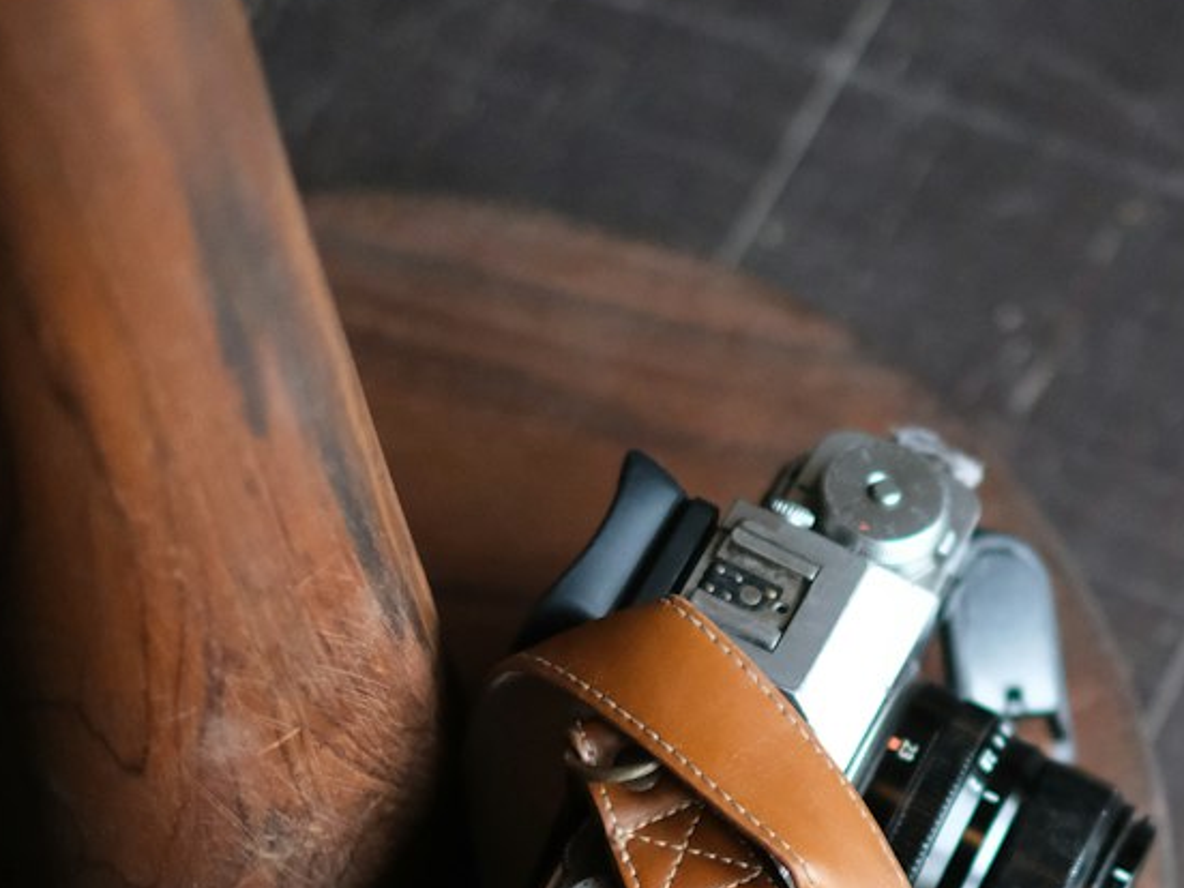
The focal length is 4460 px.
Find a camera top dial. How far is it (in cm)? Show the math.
Pixel: (886, 498)
Edge pixels: (781, 477), (977, 518)
Size in the image = sqrt((977 - 781)**2 + (518 - 477)**2) = 200 px
Physical size ~ 2.9 cm
Depth = focal length * physical size / size in the image = 4460 * 2.9 / 200 = 64.7 cm
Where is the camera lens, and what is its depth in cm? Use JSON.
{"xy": [1002, 859], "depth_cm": 65.7}
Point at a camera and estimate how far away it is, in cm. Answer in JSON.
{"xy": [919, 766], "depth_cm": 65.2}
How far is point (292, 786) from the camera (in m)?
0.631
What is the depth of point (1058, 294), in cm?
86.3
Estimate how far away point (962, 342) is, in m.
0.856
